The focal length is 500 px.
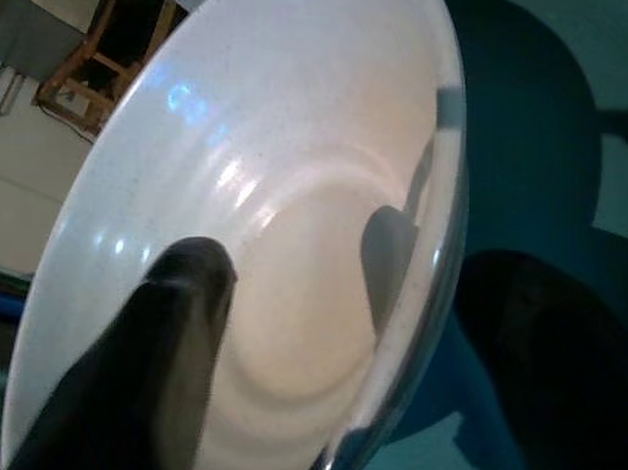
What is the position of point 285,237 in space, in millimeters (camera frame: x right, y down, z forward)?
(-10, 1, 170)

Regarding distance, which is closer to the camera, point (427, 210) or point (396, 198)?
point (427, 210)

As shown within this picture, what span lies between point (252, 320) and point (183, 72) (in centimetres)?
9.0

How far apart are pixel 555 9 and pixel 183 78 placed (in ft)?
0.391

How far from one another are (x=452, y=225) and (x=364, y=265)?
6.6 centimetres

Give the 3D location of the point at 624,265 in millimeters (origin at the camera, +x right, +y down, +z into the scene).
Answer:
(63, 6, 100)

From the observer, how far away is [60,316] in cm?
18.2

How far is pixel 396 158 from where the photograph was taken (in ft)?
0.448

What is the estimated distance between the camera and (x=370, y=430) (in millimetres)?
68

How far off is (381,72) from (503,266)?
67 mm

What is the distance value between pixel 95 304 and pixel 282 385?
0.087m

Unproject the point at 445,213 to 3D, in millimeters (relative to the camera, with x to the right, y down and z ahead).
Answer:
(19, -3, 72)

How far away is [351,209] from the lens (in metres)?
0.150

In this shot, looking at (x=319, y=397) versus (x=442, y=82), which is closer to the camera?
(x=442, y=82)

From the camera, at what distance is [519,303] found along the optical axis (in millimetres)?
79

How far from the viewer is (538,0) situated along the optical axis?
13.4 centimetres

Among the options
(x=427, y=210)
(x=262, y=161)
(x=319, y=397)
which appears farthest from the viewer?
(x=262, y=161)

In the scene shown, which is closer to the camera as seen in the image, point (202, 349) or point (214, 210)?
point (202, 349)

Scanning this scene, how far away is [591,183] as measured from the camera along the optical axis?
109mm

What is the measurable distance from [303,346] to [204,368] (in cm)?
6.2

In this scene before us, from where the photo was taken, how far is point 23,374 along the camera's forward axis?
170 mm

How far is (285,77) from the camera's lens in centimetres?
16.3

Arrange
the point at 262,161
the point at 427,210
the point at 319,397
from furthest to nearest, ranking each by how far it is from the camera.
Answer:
the point at 262,161 → the point at 319,397 → the point at 427,210
